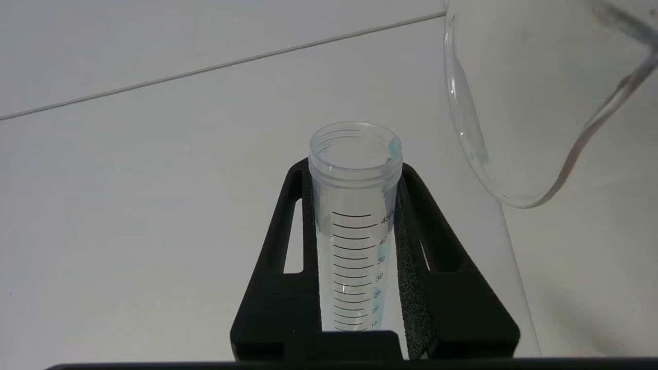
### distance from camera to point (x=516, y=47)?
Approx. 284 mm

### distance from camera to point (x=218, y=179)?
Approx. 382 mm

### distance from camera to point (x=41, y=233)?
Approx. 392 mm

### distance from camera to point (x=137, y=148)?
Approx. 393 mm

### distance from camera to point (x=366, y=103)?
Approx. 383 mm

